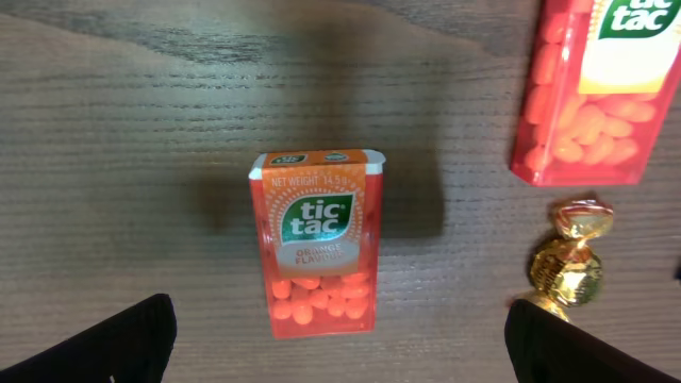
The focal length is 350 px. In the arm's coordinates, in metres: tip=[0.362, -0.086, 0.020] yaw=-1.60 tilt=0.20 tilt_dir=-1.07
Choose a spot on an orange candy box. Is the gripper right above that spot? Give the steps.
Orange candy box: at (319, 244)
Where the gripper would land: (329, 286)
Gap right in the image ≈ -0.002 m
Gap up in the image ≈ 0.017 m
Image right, in the arm's axes = (cos(yaw), sin(yaw)) = (cos(-1.60), sin(-1.60)) = (-0.029, -1.000)
Image up, in the arm's axes = (-sin(yaw), cos(yaw)) = (1.000, -0.029)
Move = gap right × image right + gap up × image up = -0.002 × (-0.029, -1.000) + 0.017 × (1.000, -0.029) = (0.017, 0.002) m
Target = tip + move = (0.362, -0.086) + (0.017, 0.002) = (0.379, -0.084) m
Length of the move = √(0.017² + 0.002²) = 0.017 m
Lined up (within 0.02 m)? 0.017 < 0.02, so yes
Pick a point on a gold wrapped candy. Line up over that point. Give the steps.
Gold wrapped candy: at (569, 256)
Where the gripper would land: (329, 286)
Gap right in the image ≈ 0.084 m
Gap up in the image ≈ 0.003 m
Image right, in the arm's axes = (cos(yaw), sin(yaw)) = (cos(-1.60), sin(-1.60)) = (-0.029, -1.000)
Image up, in the arm's axes = (-sin(yaw), cos(yaw)) = (1.000, -0.029)
Move = gap right × image right + gap up × image up = 0.084 × (-0.029, -1.000) + 0.003 × (1.000, -0.029) = (0.001, -0.084) m
Target = tip + move = (0.362, -0.086) + (0.001, -0.084) = (0.363, -0.170) m
Length of the move = √(0.001² + (-0.084)²) = 0.084 m
Lined up before the move (within 0.02 m)? 0.084 ≥ 0.02, so no
